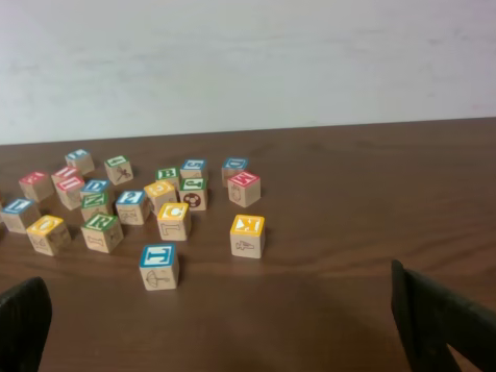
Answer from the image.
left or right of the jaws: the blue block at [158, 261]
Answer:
left
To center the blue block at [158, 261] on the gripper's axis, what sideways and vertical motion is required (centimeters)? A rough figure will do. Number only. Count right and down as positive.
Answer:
(-5, 12)
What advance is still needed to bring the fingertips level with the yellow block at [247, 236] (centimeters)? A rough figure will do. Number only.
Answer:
21
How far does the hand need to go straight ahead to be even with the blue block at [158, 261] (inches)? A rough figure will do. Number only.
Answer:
7
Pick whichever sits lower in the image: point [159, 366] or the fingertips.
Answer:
point [159, 366]
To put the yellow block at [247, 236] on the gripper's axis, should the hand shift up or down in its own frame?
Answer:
down
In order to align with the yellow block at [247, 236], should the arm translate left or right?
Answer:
right
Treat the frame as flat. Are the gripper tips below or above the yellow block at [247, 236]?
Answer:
below
